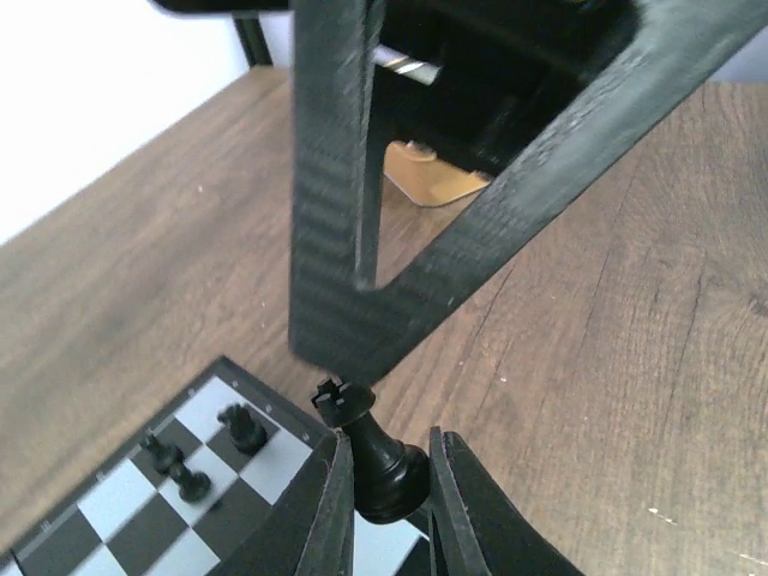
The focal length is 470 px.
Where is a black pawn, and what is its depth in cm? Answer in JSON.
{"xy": [246, 432], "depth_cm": 25.0}
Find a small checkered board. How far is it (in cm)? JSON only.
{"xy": [126, 525], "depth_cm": 23.6}
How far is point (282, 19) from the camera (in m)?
0.723
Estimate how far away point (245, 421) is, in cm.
24.7
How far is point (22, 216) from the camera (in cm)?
53.2
